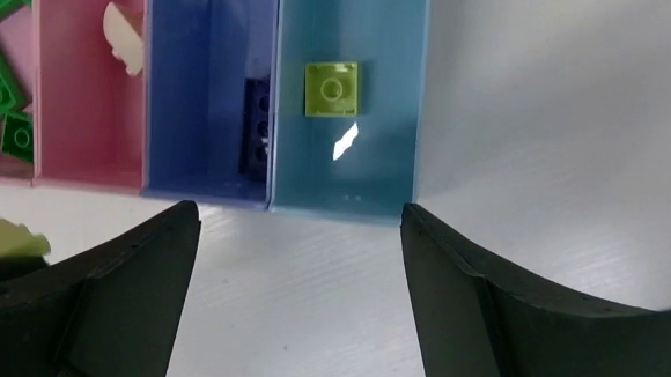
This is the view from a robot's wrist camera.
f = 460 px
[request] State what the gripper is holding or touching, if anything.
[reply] Nothing that can be seen
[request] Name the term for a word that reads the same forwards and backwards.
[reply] A word that reads the same forwards and backwards is called a palindrome.
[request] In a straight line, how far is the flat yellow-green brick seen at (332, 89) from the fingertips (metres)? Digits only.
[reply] 0.135
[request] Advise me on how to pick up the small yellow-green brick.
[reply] Grip it gently by two opposite sides and lift it straight up so it clears the walls of the bin.
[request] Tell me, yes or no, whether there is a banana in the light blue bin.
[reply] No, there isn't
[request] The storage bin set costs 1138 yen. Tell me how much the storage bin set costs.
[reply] The storage bin set costs 1138 yen.
